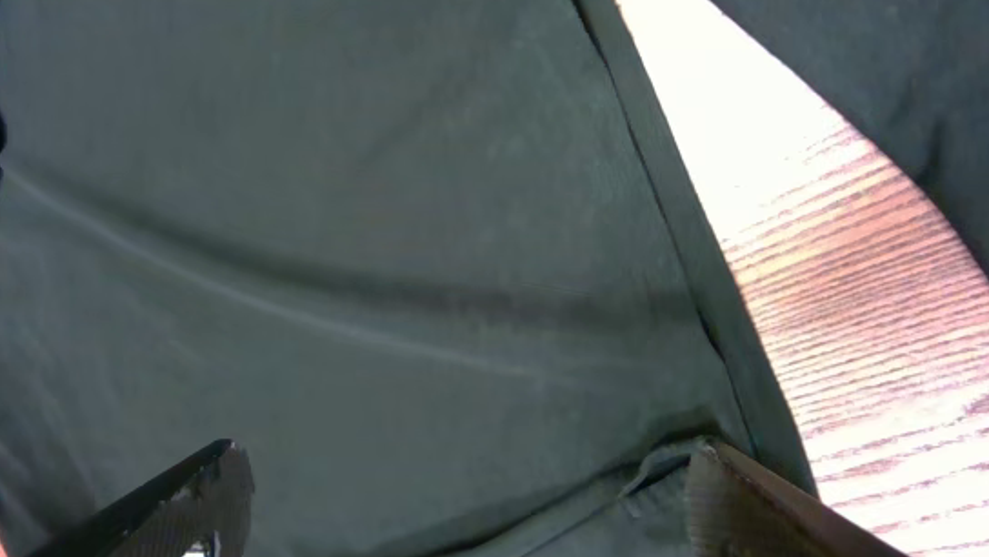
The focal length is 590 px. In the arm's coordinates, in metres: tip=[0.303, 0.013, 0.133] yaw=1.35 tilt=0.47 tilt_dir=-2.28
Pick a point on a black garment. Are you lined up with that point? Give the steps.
Black garment: at (333, 244)
Going straight down, the gripper lands at: (625, 276)
Gap right in the image ≈ -0.137 m
Gap up in the image ≈ 0.001 m
Image right, in the arm's axes = (cos(yaw), sin(yaw)) = (cos(1.35), sin(1.35)) = (0.219, 0.976)
Image up, in the arm's axes = (-sin(yaw), cos(yaw)) = (-0.976, 0.219)
Move = gap right × image right + gap up × image up = -0.137 × (0.219, 0.976) + 0.001 × (-0.976, 0.219) = (-0.031, -0.133) m
New position = tip + move = (0.303, 0.013) + (-0.031, -0.133) = (0.272, -0.120) m
Distance to move = √((-0.031)² + (-0.133)²) = 0.137 m
Lined up (within 0.02 m)? 0.137 ≥ 0.02, so no
